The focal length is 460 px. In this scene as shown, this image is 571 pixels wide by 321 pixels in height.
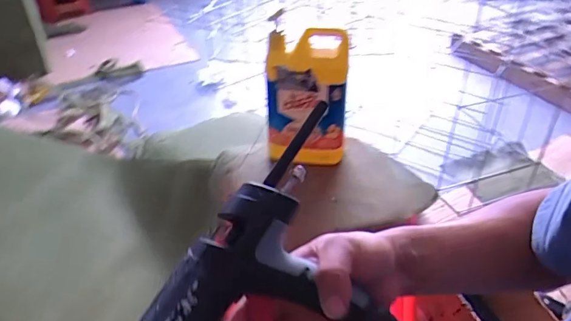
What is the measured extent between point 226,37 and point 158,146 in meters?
0.902

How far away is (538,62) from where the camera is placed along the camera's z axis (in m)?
2.013

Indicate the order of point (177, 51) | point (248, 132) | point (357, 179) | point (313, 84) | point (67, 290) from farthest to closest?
point (177, 51) → point (248, 132) → point (67, 290) → point (357, 179) → point (313, 84)

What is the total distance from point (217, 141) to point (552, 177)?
42.03 inches

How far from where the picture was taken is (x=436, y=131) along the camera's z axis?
179.2 centimetres

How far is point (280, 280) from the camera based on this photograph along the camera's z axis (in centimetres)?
35.7

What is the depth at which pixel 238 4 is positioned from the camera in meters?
2.083

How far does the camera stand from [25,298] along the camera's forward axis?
1087 mm

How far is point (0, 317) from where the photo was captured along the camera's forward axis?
1.077 metres

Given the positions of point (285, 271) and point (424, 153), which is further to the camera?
point (424, 153)

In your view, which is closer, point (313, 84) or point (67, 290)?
point (313, 84)

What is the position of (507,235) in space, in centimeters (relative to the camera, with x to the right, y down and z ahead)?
(21.6, 7.3, 44.8)

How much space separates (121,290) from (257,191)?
0.902m

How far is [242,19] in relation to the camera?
211.3 cm

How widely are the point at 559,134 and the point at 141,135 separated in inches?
60.96

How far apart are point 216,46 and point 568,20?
173.8 centimetres

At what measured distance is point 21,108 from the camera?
79.36 inches

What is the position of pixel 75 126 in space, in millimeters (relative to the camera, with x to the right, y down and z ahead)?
(-855, -140, 1875)

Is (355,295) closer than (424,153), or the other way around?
(355,295)

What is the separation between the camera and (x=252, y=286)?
35.6cm

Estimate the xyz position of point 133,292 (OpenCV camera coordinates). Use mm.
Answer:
(-376, 326, 1136)

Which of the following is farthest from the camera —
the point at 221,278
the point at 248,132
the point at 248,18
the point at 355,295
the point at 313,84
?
the point at 248,18

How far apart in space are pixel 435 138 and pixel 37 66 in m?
2.099
